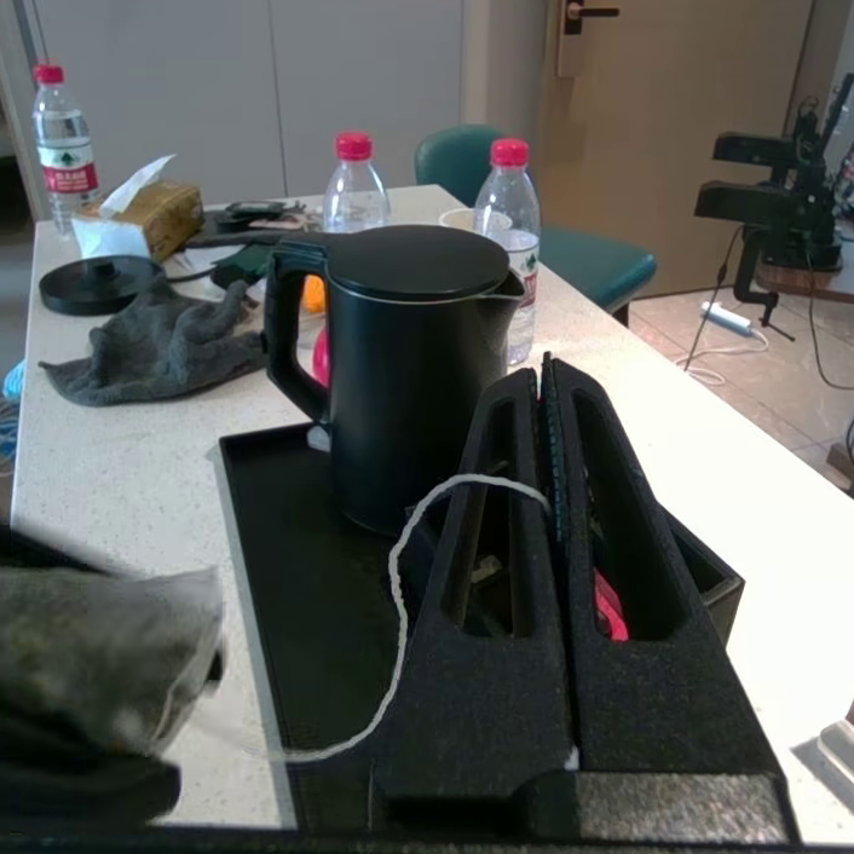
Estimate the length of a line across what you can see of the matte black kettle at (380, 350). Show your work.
True size ≈ 20.8 cm
Edge pixels: (343, 511), (410, 225)
Size in pixels = √((410 - 343)² + (511 - 225)²) = 294 px
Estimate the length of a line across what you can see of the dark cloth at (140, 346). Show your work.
True size ≈ 18.8 cm
Edge pixels: (46, 372), (241, 320)
Size in pixels = √((241 - 46)² + (372 - 320)²) = 202 px
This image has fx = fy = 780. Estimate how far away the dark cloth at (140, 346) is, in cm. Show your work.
Depth = focal length × true size / size in pixels = 780 × 18.8 / 202 = 72.6 cm
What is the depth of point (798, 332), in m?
2.540
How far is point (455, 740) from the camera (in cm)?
6.9
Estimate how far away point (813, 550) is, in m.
0.547
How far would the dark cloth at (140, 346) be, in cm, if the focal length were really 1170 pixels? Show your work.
Depth = focal length × true size / size in pixels = 1170 × 18.8 / 202 = 108.9 cm
